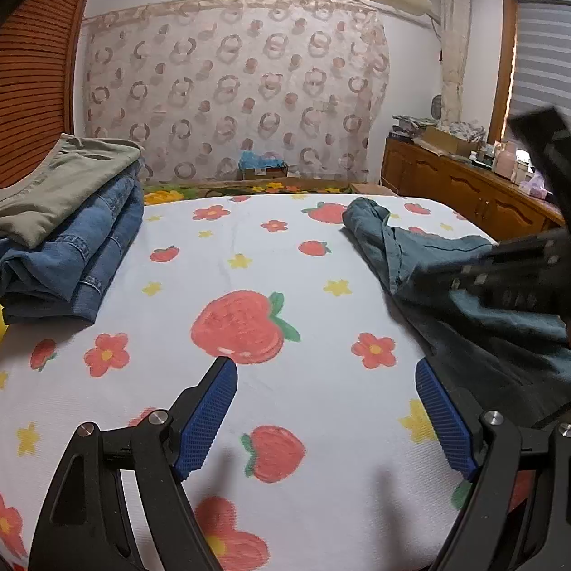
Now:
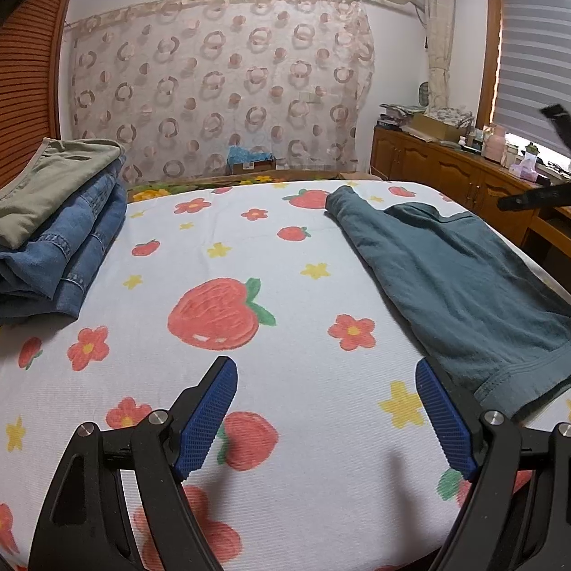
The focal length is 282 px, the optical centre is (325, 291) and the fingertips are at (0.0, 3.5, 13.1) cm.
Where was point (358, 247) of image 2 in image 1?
[376, 265]
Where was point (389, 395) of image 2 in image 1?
[408, 413]
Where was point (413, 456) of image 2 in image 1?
[428, 469]
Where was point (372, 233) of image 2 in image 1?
[389, 251]
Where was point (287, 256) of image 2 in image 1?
[308, 271]
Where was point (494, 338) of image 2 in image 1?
[506, 361]
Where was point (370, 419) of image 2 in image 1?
[389, 434]
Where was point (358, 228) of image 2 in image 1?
[375, 245]
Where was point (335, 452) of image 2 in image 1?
[357, 465]
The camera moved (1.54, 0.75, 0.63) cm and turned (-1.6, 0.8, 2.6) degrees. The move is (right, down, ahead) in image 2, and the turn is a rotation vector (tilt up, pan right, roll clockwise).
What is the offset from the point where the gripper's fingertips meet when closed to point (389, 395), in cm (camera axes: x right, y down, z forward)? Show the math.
Match in image 1: (408, 413)
Lens distortion: too large to triangulate
Estimated depth: about 16.0 cm
Right of the camera: about 3.9 cm
Down from the camera: about 6.3 cm
From the fingertips = (right, down, depth) - fingertips = (3.9, 6.3, 16.0) - (0.0, 3.5, 13.1) = (3.9, 2.8, 2.9) cm
If I closed now, would that point be between the fingertips? no
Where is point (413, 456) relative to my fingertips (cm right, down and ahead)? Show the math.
Match in image 1: (428, 469)
Lens distortion: too large to triangulate
Estimated depth: about 12.8 cm
Right of the camera: about 4.8 cm
Down from the camera: about 8.9 cm
From the fingertips = (right, down, depth) - fingertips = (4.8, 8.9, 12.8) - (0.0, 3.5, 13.1) = (4.8, 5.4, -0.3) cm
If I closed now, would that point be between the fingertips? no
